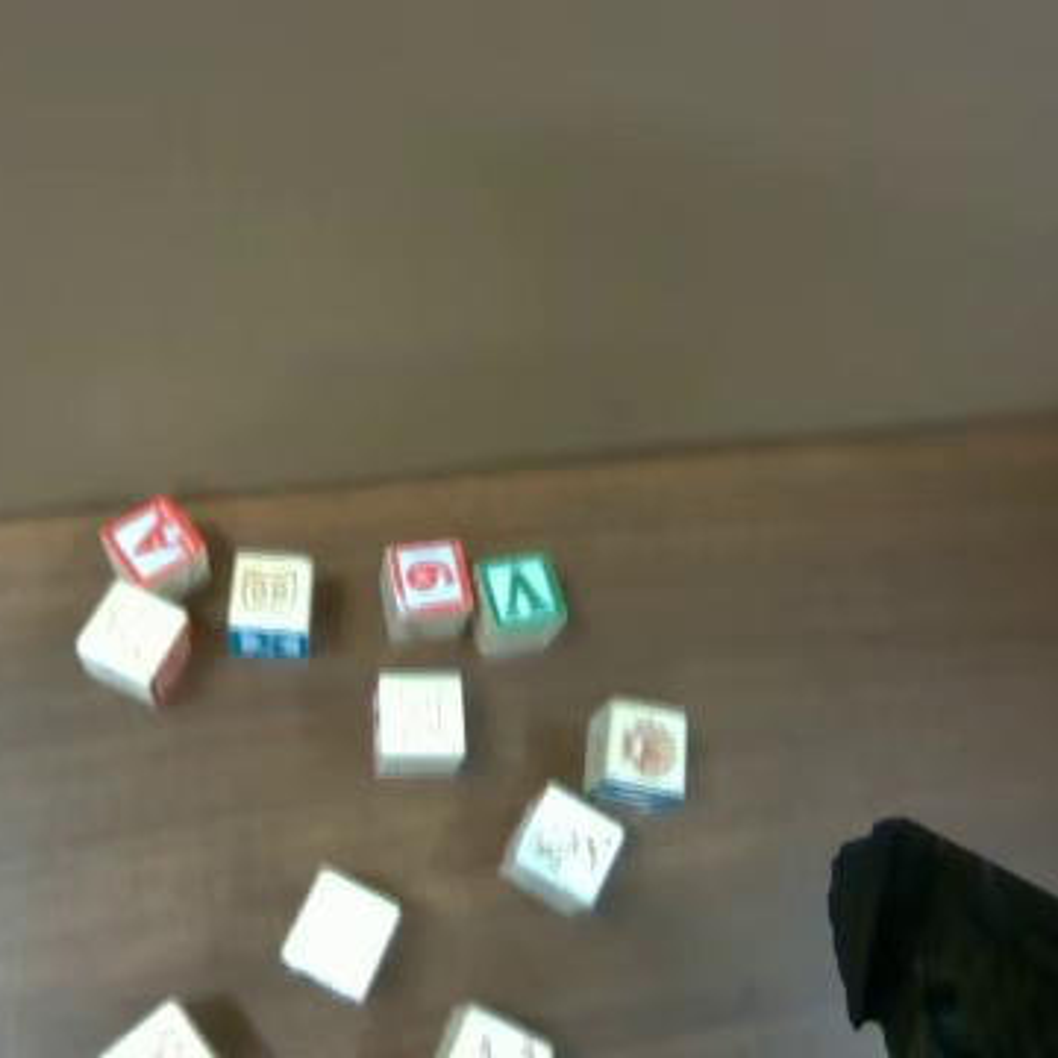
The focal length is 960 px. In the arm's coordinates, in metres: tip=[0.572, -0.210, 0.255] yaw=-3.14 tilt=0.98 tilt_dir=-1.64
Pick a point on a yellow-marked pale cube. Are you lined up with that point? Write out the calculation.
Yellow-marked pale cube: at (568, 839)
Spot straight below the gripper: (320, 1009)
Offset right in the image ~ 0.081 m
Offset up in the image ~ 0.053 m
Image right, in the arm's axes = (cos(yaw), sin(yaw)) = (cos(-3.14), sin(-3.14)) = (-1.000, -0.002)
Image up, in the arm's axes = (-sin(yaw), cos(yaw)) = (0.002, -1.000)
Move = offset right * image right + offset up * image up = 0.081 * (-1.000, -0.002) + 0.053 * (0.002, -1.000) = (-0.081, -0.053) m
Goal = tip + move = (0.572, -0.210) + (-0.081, -0.053) = (0.491, -0.263) m
Distance to move = sqrt((-0.081)**2 + (-0.053)**2) = 0.097 m
Lined up (within 0.02 m)? 0.097 >= 0.02, so no
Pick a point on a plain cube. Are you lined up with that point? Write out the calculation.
Plain cube: at (333, 944)
Spot straight below the gripper: (320, 1009)
Offset right in the image ~ 0.002 m
Offset up in the image ~ 0.018 m
Image right, in the arm's axes = (cos(yaw), sin(yaw)) = (cos(-3.14), sin(-3.14)) = (-1.000, -0.002)
Image up, in the arm's axes = (-sin(yaw), cos(yaw)) = (0.002, -1.000)
Move = offset right * image right + offset up * image up = 0.002 * (-1.000, -0.002) + 0.018 * (0.002, -1.000) = (-0.002, -0.018) m
Goal = tip + move = (0.572, -0.210) + (-0.002, -0.018) = (0.570, -0.228) m
Distance to move = sqrt((-0.002)**2 + (-0.018)**2) = 0.018 m
Lined up (within 0.02 m)? 0.018 < 0.02, so yes
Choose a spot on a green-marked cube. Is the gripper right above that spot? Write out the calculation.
Green-marked cube: at (515, 583)
Spot straight below the gripper: (320, 1009)
Offset right in the image ~ 0.066 m
Offset up in the image ~ 0.149 m
Image right, in the arm's axes = (cos(yaw), sin(yaw)) = (cos(-3.14), sin(-3.14)) = (-1.000, -0.002)
Image up, in the arm's axes = (-sin(yaw), cos(yaw)) = (0.002, -1.000)
Move = offset right * image right + offset up * image up = 0.066 * (-1.000, -0.002) + 0.149 * (0.002, -1.000) = (-0.066, -0.149) m
Goal = tip + move = (0.572, -0.210) + (-0.066, -0.149) = (0.506, -0.359) m
Distance to move = sqrt((-0.066)**2 + (-0.149)**2) = 0.163 m
Lined up (within 0.02 m)? 0.163 >= 0.02, so no
